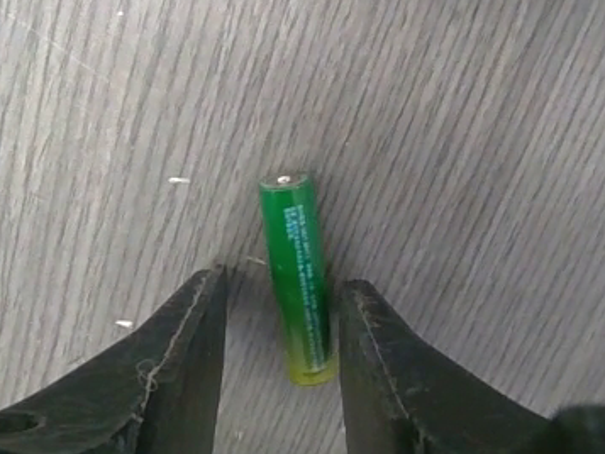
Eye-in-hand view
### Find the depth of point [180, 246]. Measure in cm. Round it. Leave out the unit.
15

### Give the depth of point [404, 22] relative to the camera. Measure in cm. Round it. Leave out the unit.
13

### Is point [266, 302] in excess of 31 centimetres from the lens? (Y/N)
N

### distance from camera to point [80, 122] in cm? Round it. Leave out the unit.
14

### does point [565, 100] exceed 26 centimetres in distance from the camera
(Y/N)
N

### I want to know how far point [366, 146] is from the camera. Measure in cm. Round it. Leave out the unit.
14

